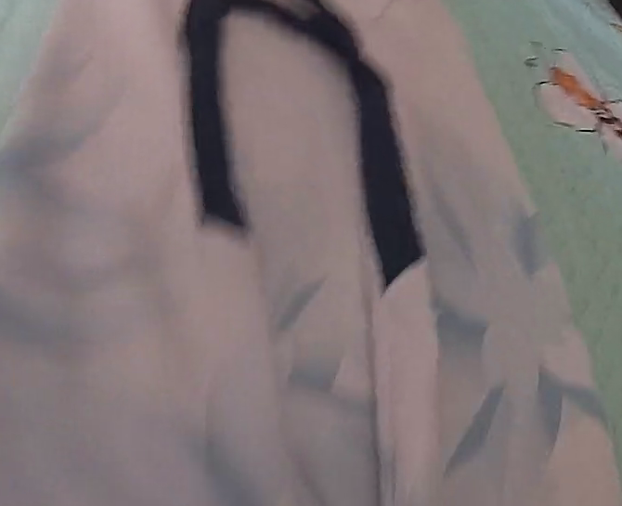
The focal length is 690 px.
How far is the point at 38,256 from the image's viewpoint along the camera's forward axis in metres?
0.210

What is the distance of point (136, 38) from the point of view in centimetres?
31.0

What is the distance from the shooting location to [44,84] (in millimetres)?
263

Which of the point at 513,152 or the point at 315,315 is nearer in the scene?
the point at 315,315

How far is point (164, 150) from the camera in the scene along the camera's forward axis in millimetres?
269

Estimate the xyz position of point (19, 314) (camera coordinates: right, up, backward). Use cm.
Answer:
(-8.7, -1.5, -19.5)

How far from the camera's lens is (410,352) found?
0.265 metres

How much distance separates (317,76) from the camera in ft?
1.215

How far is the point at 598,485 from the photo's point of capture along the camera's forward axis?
27.0cm

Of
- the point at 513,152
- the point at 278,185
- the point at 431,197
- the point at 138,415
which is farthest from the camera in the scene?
the point at 513,152

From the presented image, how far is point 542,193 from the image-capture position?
1.375 ft

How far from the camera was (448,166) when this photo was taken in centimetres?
37.6

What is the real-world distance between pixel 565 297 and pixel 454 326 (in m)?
0.097

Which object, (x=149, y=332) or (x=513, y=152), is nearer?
(x=149, y=332)

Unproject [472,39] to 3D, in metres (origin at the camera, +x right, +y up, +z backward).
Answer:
(0.130, 0.182, -0.550)

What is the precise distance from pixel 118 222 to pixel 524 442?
0.584ft

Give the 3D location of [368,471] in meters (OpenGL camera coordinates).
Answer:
(0.019, -0.071, -0.219)

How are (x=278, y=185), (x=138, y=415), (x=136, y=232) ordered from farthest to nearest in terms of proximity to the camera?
(x=278, y=185)
(x=136, y=232)
(x=138, y=415)

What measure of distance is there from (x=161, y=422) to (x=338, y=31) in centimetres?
28.3

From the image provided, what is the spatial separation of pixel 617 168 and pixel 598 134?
0.043m

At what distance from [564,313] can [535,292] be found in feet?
0.068

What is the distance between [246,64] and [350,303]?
0.484 feet

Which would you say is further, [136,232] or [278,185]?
[278,185]
